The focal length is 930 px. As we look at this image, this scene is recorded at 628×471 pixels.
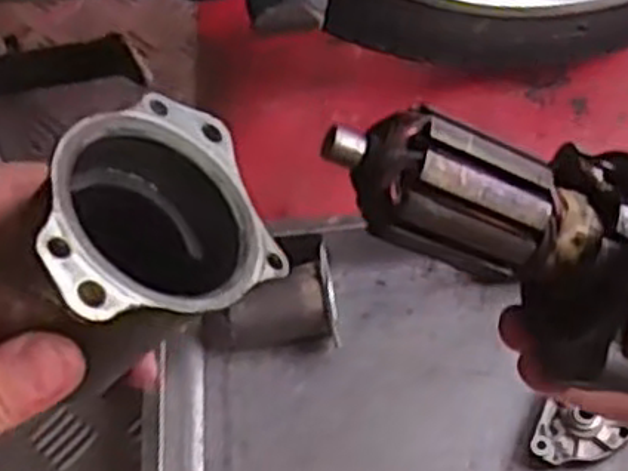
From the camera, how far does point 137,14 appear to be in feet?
2.764

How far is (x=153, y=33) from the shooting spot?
2.698ft

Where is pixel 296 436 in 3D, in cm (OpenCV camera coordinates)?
(-1.1, 13.9, 64.8)

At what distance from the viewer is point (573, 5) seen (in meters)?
0.677

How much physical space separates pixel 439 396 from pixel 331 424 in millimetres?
78

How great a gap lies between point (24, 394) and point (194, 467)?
16.06 inches

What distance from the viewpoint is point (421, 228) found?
221 mm

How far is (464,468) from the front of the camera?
2.017 feet

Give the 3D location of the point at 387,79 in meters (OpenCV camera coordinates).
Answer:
(0.062, -0.129, 0.784)

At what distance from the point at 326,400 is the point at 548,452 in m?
0.162

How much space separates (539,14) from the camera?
678mm

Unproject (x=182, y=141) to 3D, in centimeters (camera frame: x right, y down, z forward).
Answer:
(-3.4, -2.5, 26.0)

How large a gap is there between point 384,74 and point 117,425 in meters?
0.348

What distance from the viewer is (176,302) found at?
0.232 metres

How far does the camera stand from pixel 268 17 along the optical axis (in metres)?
0.324

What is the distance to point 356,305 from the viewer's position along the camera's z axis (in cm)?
69.2

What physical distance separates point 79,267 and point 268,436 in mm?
451

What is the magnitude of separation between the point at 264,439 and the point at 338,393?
6.0 cm
